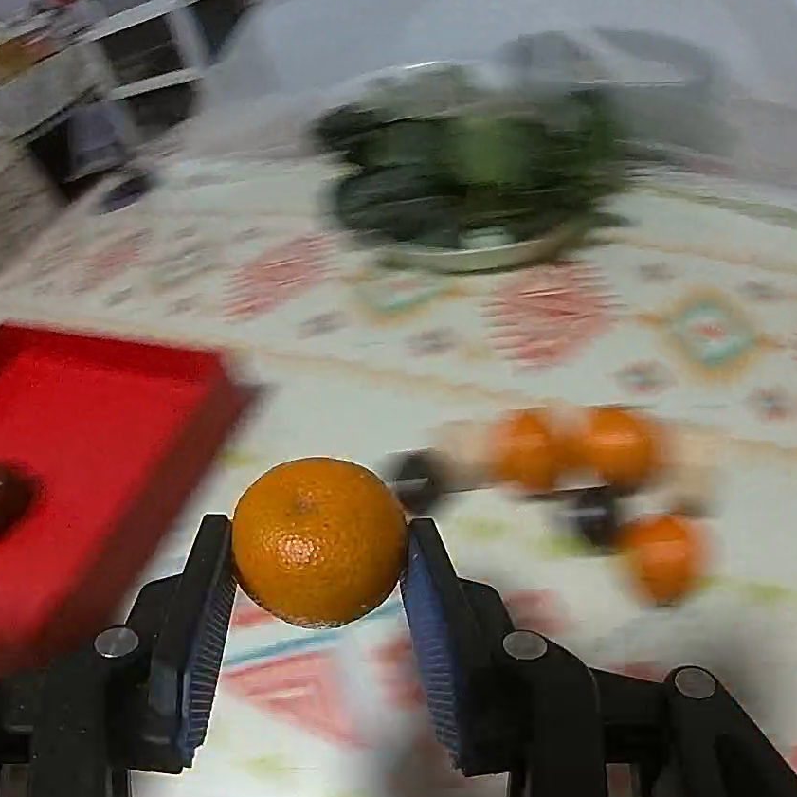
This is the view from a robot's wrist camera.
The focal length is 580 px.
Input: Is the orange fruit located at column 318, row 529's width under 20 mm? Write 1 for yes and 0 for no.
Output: 0
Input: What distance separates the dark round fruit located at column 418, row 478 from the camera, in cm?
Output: Depth: 22.5 cm.
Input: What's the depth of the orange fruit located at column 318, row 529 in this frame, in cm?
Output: 10.7 cm.
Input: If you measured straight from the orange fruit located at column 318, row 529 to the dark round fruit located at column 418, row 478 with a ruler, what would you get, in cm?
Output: Roughly 12.5 cm in a straight line.
